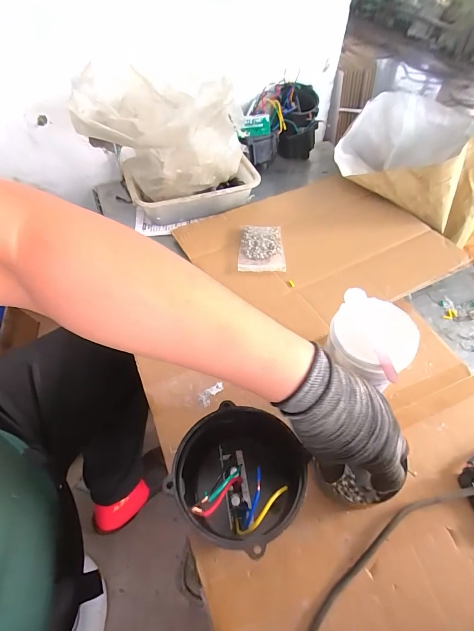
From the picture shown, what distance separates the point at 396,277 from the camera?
584 millimetres

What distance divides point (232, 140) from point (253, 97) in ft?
0.91

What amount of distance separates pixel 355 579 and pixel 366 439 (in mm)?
164

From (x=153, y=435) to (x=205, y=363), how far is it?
80.1 centimetres

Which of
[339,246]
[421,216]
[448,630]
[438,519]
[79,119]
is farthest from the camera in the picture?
[421,216]

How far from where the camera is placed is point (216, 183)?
67.4 cm

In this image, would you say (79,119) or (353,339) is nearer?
(353,339)

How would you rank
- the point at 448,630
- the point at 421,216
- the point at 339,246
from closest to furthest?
the point at 448,630 < the point at 339,246 < the point at 421,216

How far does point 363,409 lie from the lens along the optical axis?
281 mm

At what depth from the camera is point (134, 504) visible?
772mm

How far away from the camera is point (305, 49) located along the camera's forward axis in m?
0.71

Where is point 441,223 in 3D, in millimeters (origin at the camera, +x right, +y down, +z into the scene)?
(412, -183, 668)

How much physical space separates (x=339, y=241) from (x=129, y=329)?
46.5 centimetres

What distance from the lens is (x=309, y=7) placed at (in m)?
0.64

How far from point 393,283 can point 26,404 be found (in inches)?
24.29

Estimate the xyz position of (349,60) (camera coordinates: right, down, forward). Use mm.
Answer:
(254, -571, 766)

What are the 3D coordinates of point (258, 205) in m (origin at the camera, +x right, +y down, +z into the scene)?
(0.044, -0.215, 0.667)

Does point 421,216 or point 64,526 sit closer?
point 64,526

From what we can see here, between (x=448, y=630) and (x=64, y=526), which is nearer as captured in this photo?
(x=448, y=630)

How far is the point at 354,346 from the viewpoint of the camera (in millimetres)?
377

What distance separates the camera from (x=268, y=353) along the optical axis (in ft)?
0.87

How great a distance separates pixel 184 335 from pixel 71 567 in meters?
0.32

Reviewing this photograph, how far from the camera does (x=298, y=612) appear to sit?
30.2 centimetres
